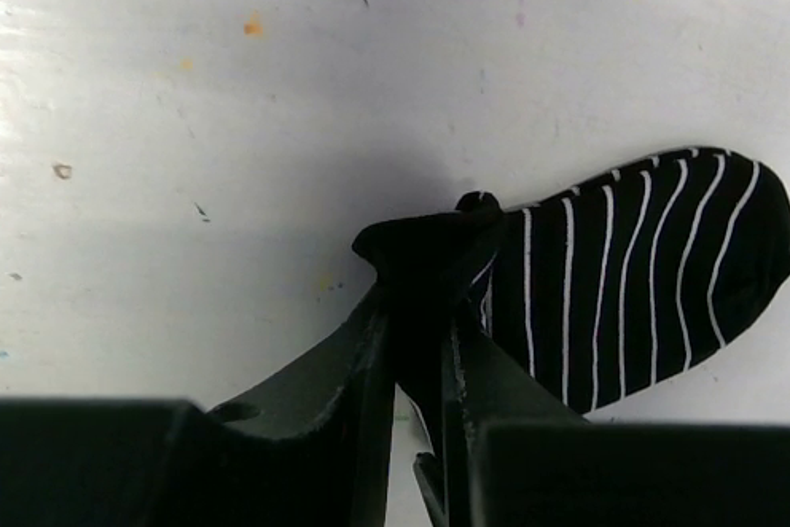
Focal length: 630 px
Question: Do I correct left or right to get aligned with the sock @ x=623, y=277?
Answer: right

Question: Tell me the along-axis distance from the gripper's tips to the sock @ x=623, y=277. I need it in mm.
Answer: approximately 22mm

